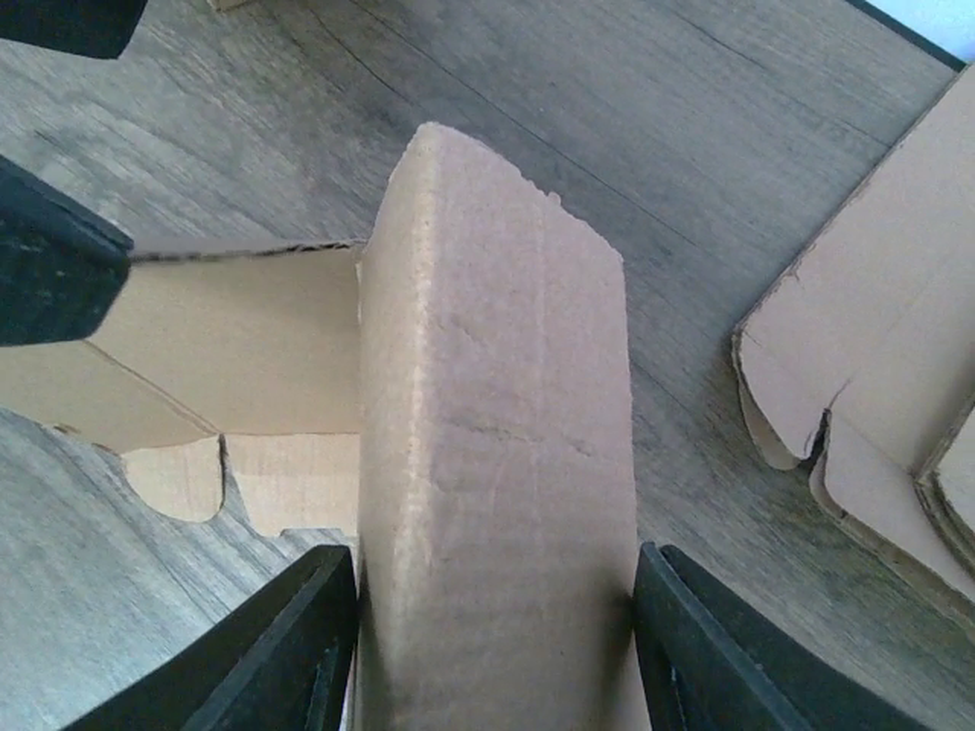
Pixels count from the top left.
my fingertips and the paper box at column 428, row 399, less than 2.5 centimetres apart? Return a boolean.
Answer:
False
